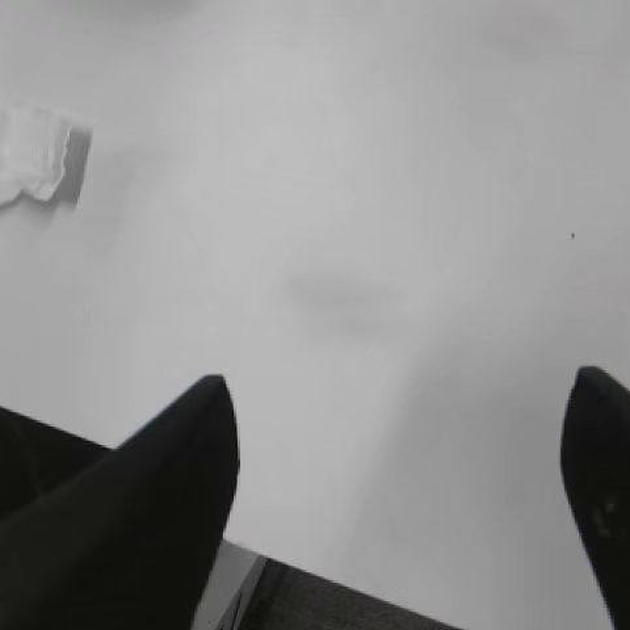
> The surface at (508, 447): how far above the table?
0 mm
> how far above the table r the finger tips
188 mm
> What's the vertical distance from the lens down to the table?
306 mm
